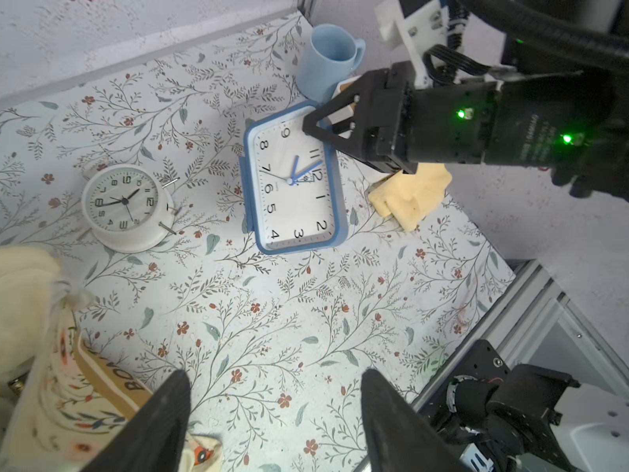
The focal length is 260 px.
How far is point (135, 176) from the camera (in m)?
0.362
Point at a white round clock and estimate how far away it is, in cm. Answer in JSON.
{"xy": [128, 209], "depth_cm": 35.0}
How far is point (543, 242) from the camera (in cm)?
49.7
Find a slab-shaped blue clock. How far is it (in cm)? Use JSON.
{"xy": [296, 217], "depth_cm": 29.4}
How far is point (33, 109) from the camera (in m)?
0.413
